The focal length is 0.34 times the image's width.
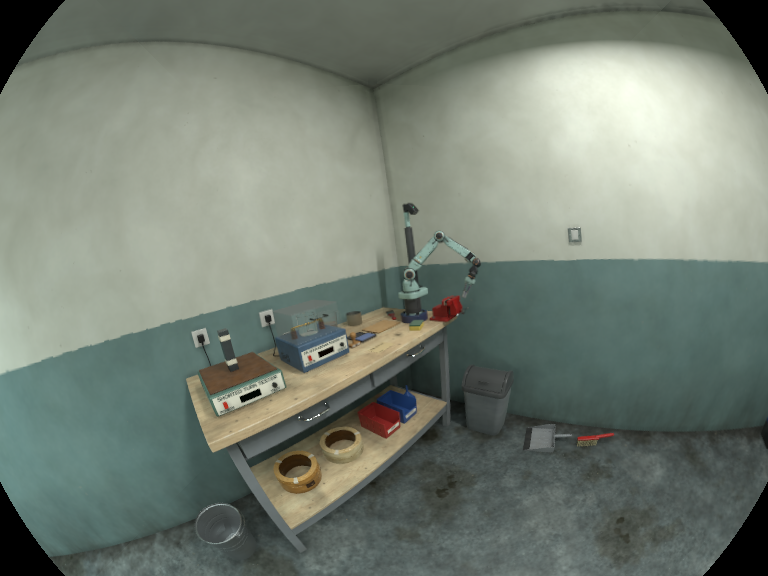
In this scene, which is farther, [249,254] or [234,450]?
[249,254]

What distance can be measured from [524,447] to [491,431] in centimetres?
27.7

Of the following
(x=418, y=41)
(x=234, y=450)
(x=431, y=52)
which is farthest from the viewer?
(x=431, y=52)

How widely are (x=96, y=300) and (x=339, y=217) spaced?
1568mm

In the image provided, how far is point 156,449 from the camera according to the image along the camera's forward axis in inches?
31.02

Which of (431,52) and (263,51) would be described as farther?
(431,52)

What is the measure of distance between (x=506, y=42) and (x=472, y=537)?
2.986 m

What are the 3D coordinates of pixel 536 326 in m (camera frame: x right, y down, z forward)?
(1.011, 0.255, 1.502)

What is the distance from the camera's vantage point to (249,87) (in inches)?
44.43

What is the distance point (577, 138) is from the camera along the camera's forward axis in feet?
3.451

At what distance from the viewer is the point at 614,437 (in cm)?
105.5

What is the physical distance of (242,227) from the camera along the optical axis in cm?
123.2

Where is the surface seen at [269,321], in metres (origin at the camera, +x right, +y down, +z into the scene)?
(-0.634, 0.186, 1.333)

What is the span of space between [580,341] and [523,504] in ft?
3.423

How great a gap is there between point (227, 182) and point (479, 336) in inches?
75.93

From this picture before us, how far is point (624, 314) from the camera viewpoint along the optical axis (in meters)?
1.075

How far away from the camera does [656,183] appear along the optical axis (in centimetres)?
78.2

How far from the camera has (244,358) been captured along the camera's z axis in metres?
1.000

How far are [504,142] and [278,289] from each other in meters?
1.686

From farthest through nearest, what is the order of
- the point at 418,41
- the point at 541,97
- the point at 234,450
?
the point at 418,41 > the point at 541,97 > the point at 234,450

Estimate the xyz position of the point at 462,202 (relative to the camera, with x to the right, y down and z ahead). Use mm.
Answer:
(548, -597, 1688)

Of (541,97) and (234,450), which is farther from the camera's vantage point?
(541,97)

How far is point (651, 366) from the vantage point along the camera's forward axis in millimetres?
947
